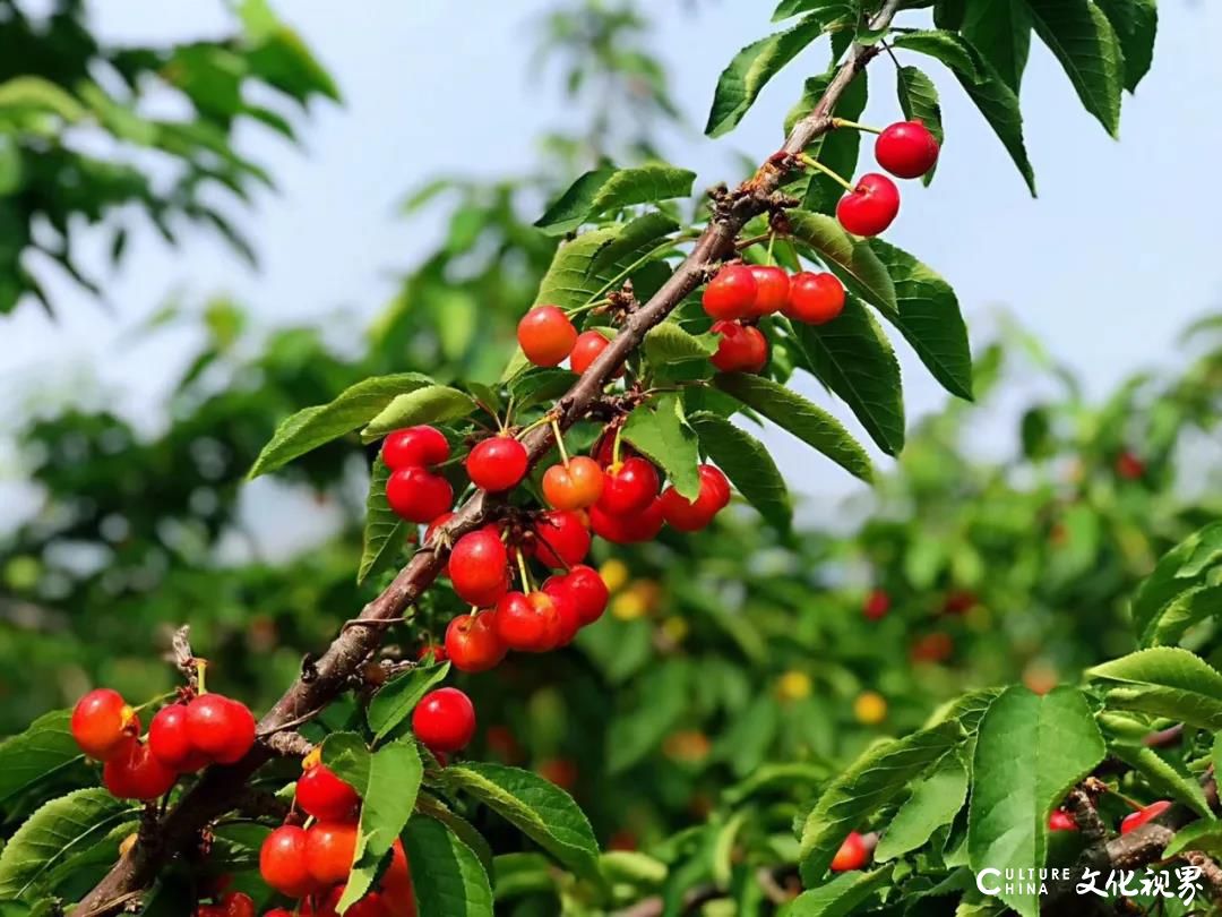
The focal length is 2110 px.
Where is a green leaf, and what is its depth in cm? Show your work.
Position in the image: (334, 419)
Edge pixels: (248, 476), (416, 373)
Size in pixels = √((416 - 248)² + (476 - 373)²) = 197 px
True size ≈ 5.3 cm
Depth = focal length × true size / size in pixels = 2110 × 5.3 / 197 = 56.8 cm
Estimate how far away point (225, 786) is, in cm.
54.5
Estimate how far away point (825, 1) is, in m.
0.60
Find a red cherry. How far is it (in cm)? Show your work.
Position in the image: (137, 773)
Edge pixels: (104, 764), (172, 782)
Size in pixels = √((172 - 104)² + (782 - 764)²) = 70 px
True size ≈ 1.8 cm
Depth = focal length × true size / size in pixels = 2110 × 1.8 / 70 = 54.3 cm
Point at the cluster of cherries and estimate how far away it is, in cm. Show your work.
Position in the image: (164, 743)
Edge pixels: (78, 745), (252, 733)
Size in pixels = √((252 - 78)² + (745 - 733)²) = 174 px
True size ≈ 4.4 cm
Depth = focal length × true size / size in pixels = 2110 × 4.4 / 174 = 53.4 cm
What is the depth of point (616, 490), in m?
0.55
